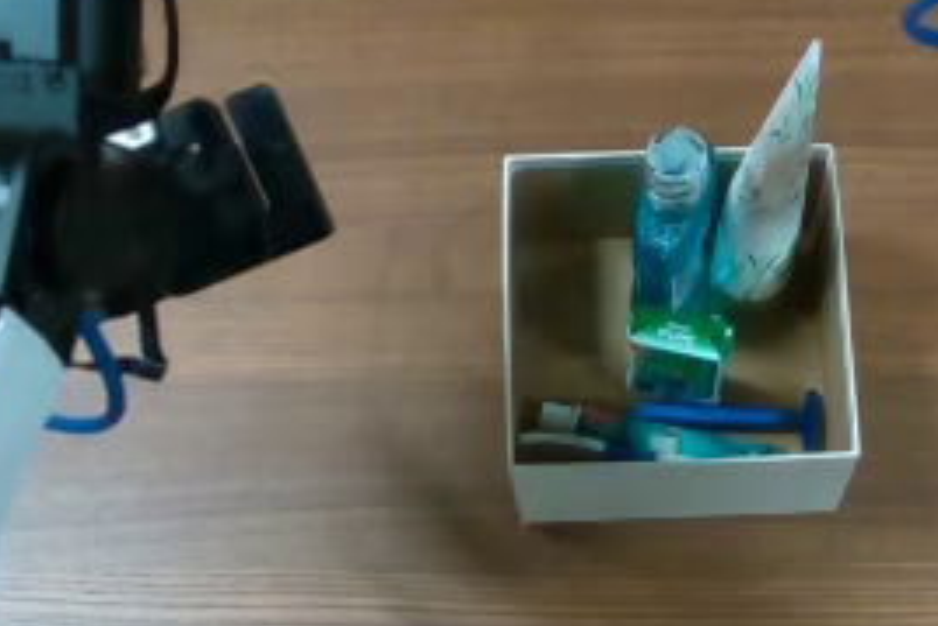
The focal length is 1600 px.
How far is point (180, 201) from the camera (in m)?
0.611
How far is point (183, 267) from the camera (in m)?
0.630
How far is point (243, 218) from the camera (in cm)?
62.7
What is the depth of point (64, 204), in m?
0.459
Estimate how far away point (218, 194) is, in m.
0.626
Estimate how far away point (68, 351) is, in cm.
48.7
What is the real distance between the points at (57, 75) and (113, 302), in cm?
14.7
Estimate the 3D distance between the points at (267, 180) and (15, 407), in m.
0.216
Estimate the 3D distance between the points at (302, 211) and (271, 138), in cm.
3.3
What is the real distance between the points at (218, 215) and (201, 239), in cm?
1.2
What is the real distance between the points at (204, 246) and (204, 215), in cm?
1.2
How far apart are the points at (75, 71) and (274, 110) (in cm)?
15.4
